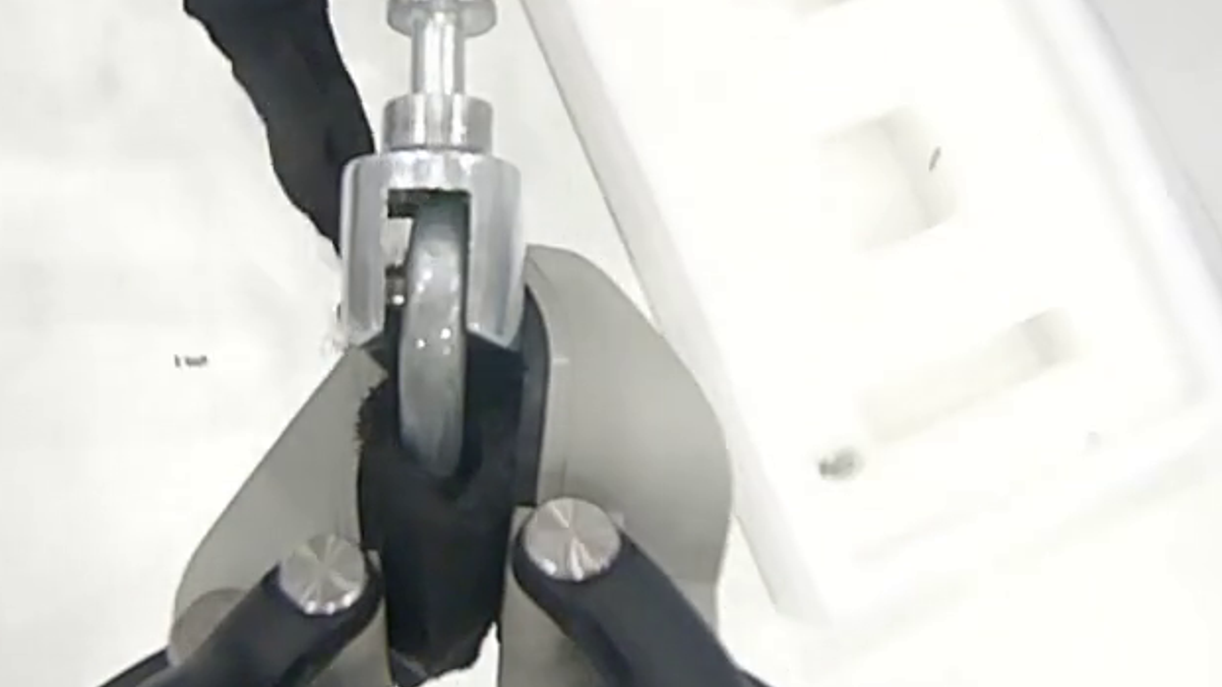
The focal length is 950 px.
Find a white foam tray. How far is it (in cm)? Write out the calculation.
Location: (833, 69)
Endpoints: (638, 272), (1116, 72)
Apparent span = sqrt((1116 - 638)^2 + (272 - 72)^2) = 518 px
True span ≈ 21.5 cm
Depth = focal length * true span / apparent span = 950 * 21.5 / 518 = 39.4 cm
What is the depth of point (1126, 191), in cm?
37.2
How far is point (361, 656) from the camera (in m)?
0.086
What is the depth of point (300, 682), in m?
0.080
